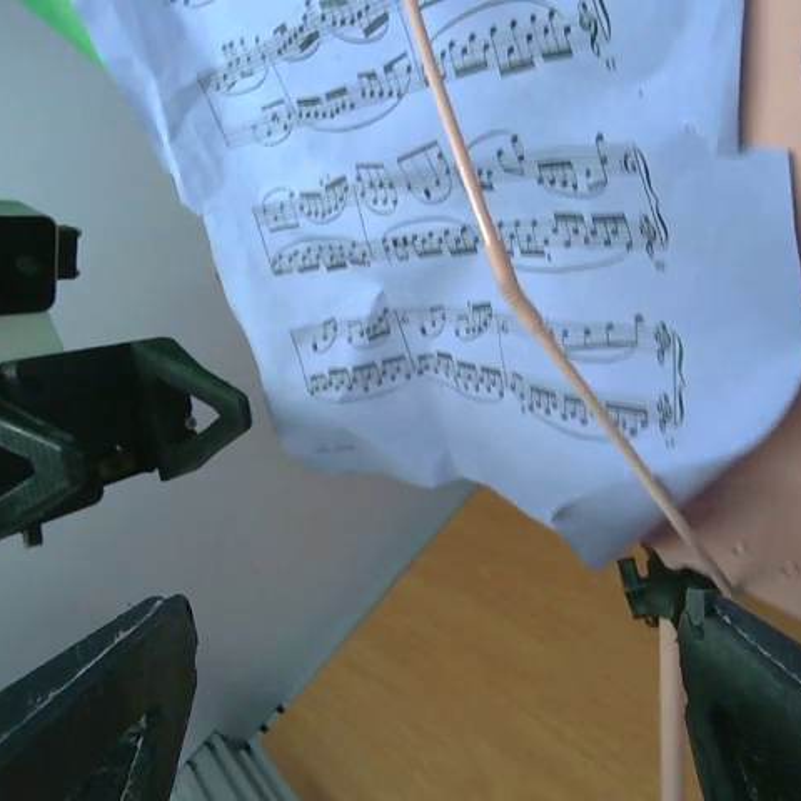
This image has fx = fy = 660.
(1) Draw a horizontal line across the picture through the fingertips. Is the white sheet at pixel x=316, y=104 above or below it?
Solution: The white sheet at pixel x=316, y=104 appears above the fingertips in the picture.
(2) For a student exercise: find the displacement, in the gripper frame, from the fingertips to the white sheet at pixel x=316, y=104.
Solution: Go 2 inches to the left, 3 inches up and 6 inches forward.
